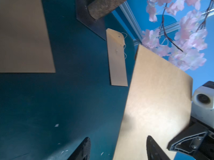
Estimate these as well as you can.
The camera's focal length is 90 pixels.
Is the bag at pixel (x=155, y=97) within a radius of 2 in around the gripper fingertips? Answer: No
